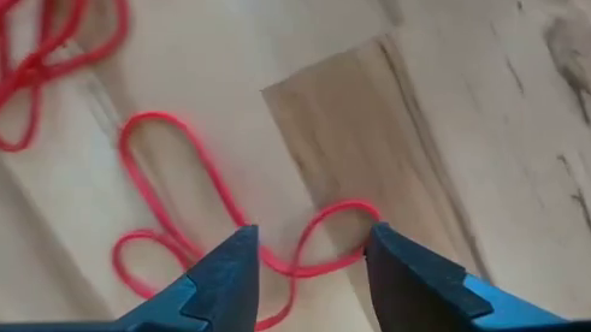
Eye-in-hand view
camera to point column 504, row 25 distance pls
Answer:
4.0 in
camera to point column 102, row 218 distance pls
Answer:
5.0 in
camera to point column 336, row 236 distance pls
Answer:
4.9 in
